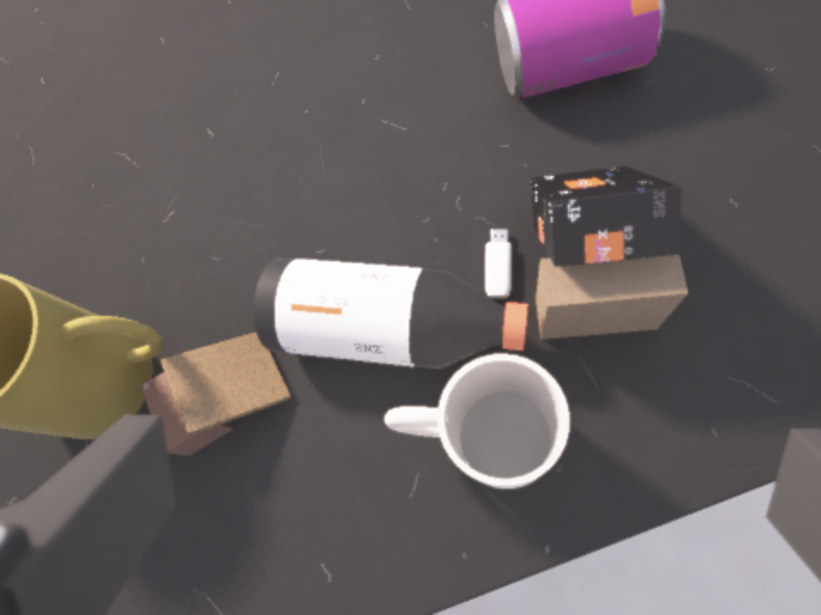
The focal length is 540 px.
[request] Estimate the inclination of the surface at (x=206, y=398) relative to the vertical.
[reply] 57 deg
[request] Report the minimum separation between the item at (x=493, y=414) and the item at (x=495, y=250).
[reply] 7 centimeters
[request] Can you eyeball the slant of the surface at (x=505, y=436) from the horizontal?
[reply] 0 deg
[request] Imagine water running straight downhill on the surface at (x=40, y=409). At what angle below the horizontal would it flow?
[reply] 90 deg
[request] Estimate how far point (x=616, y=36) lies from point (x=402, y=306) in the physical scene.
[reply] 25 centimeters
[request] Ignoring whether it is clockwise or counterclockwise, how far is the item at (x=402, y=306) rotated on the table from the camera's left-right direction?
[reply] 9 deg
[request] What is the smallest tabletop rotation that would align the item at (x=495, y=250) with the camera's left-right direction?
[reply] 86 deg
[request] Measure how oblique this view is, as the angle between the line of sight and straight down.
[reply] 22 deg
